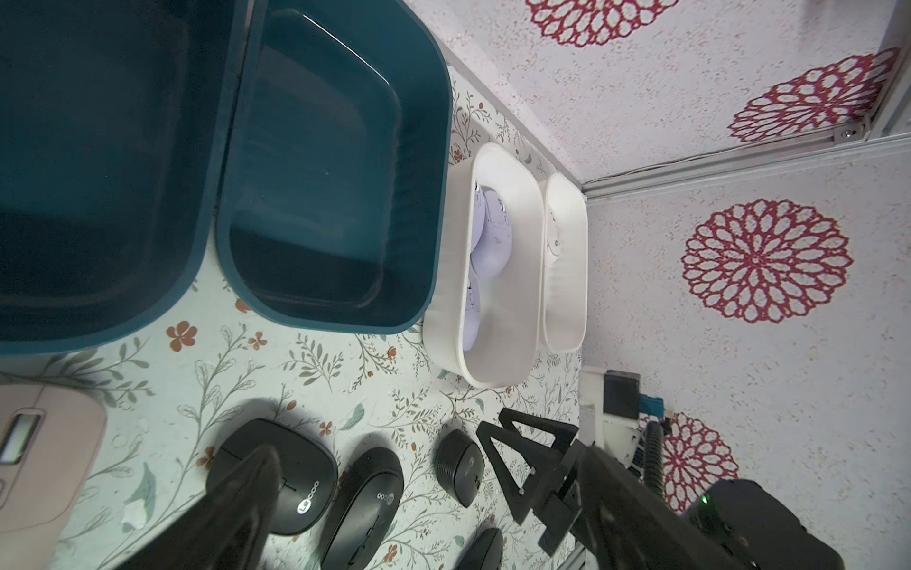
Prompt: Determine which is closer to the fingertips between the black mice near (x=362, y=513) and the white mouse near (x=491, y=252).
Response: black mice

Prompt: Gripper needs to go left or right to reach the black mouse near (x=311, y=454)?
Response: left

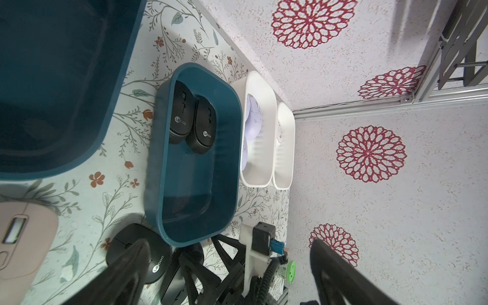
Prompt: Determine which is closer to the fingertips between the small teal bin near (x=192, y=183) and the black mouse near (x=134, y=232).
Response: black mouse

